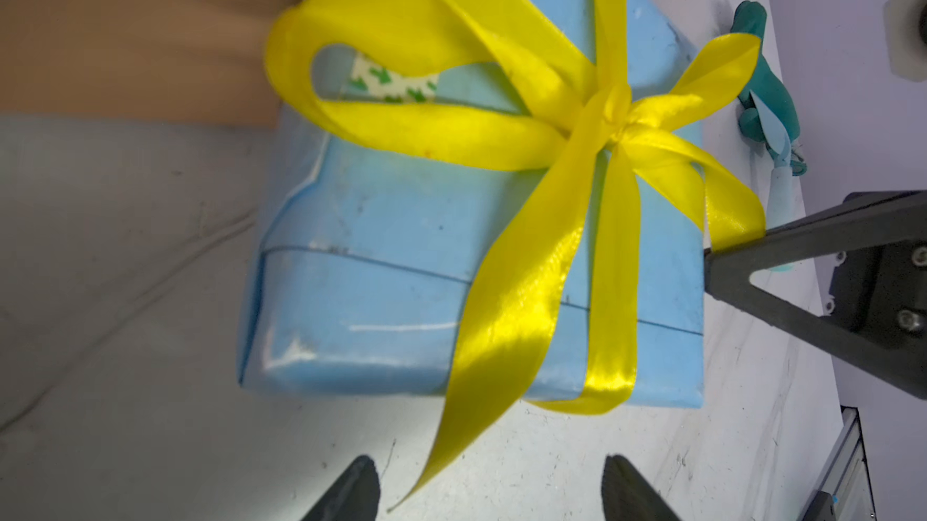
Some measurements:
Along the gripper's pointing direction, the yellow ribbon lies ahead of the fingertips by 3.1cm.
To center on the light blue gift box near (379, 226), the arm must translate left.
Aiming the tool tip at the yellow ribbon without moving forward requires 1.5cm to the left and 10.0cm up.
The gripper's remaining advance to be level with the light blue gift box is 0.7cm.
